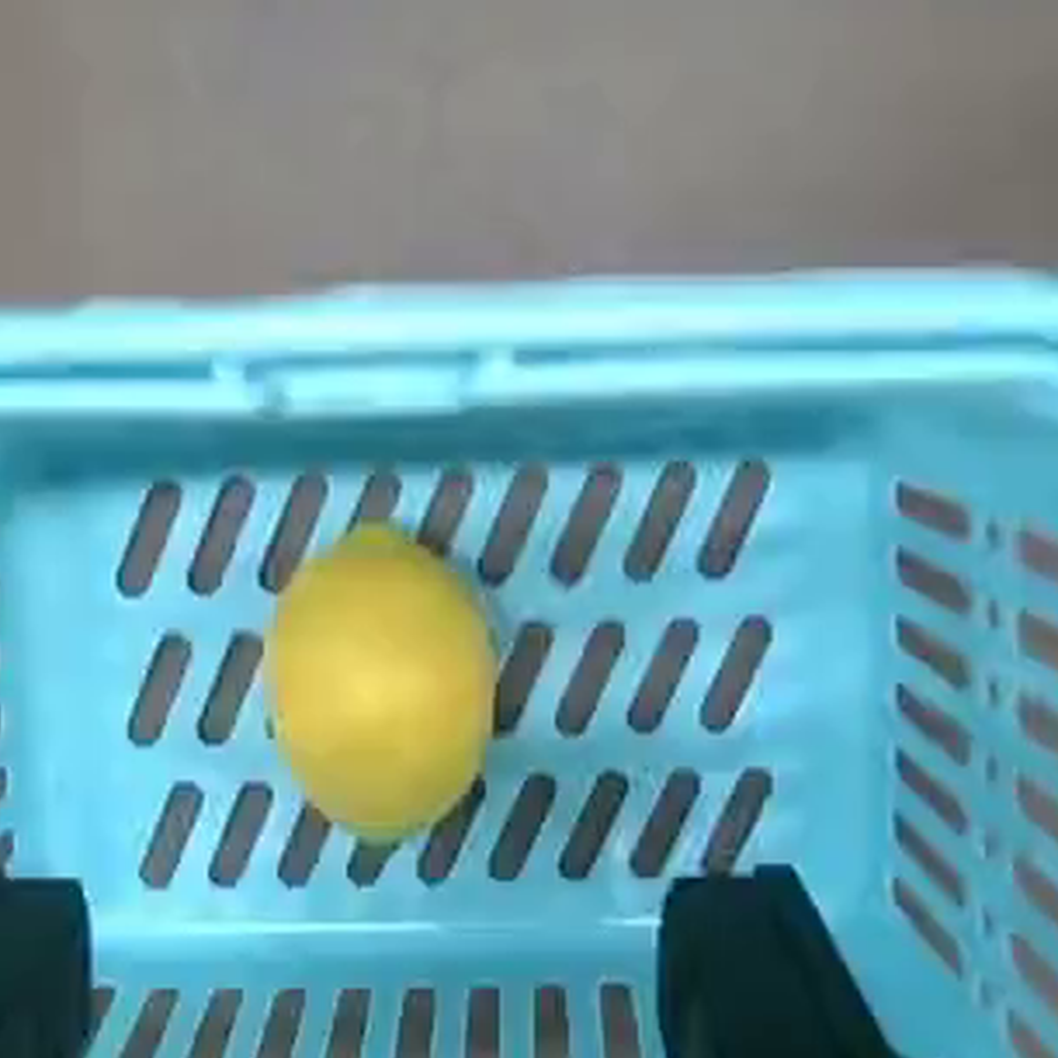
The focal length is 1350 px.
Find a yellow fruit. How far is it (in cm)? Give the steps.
Pixel: (376, 643)
Edges: (381, 529), (381, 837)
Apparent span = 837 − 529 = 308 px
Real span ≈ 8.4 cm
Distance from the camera = focal length × real span / apparent span = 1350 × 8.4 / 308 = 36.8 cm
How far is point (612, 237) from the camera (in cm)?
39.1
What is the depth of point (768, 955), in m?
0.120
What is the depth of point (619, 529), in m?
0.400
